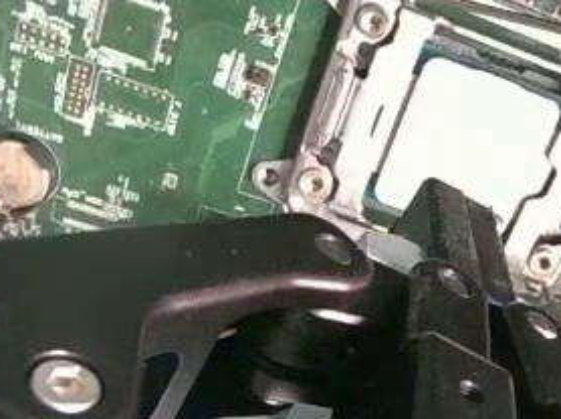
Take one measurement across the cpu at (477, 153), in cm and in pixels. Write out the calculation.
Physical span ≈ 4.3 cm
Opposite edges: (401, 123), (543, 180)
Span in pixels = sqrt((543 - 401)^2 + (180 - 123)^2) = 153 px
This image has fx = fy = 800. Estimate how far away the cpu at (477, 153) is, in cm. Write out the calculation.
Distance = focal length * physical span / span in pixels = 800 * 4.3 / 153 = 22.5 cm
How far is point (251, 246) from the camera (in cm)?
10.3
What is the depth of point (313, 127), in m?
0.216
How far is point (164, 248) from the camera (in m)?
0.094
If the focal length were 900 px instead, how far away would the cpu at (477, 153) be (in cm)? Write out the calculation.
Distance = focal length * physical span / span in pixels = 900 * 4.3 / 153 = 25.3 cm
